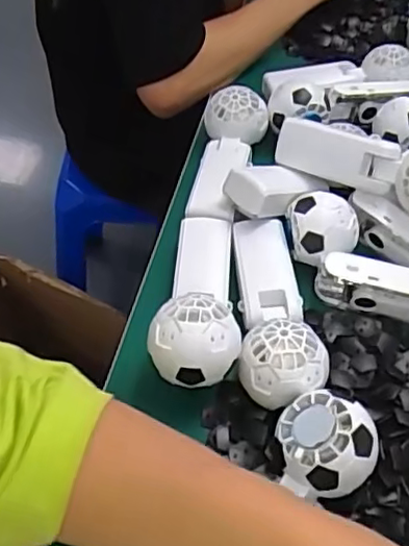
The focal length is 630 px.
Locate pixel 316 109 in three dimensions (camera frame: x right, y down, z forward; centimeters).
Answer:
(11.2, -16.3, 62.0)

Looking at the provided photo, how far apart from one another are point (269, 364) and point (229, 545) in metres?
0.159

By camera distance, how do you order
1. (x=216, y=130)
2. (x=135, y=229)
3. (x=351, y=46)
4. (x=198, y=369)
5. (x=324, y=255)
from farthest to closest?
(x=135, y=229)
(x=351, y=46)
(x=216, y=130)
(x=324, y=255)
(x=198, y=369)

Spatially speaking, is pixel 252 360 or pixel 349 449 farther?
pixel 252 360

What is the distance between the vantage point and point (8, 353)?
0.387 m

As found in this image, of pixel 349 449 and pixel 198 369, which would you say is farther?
pixel 198 369

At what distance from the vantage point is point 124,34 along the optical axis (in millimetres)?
806

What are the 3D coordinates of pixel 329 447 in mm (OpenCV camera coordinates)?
(75, 105, 385)

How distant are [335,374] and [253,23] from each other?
446 millimetres

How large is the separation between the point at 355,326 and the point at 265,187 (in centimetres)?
13.4

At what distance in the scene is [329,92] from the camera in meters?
0.638

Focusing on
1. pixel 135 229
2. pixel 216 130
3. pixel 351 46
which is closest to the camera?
pixel 216 130

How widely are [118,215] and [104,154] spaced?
0.345 feet

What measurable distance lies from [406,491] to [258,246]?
217 mm

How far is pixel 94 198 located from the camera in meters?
1.053

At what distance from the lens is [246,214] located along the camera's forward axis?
53.1 centimetres

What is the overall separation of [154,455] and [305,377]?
0.463 feet

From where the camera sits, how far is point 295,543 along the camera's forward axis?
0.262 meters

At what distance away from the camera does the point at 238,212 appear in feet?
1.769

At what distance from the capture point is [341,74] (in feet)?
2.203

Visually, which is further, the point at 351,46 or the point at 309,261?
the point at 351,46

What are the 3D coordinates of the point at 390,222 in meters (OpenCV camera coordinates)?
(0.158, -0.043, 0.528)

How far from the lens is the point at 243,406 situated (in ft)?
1.492
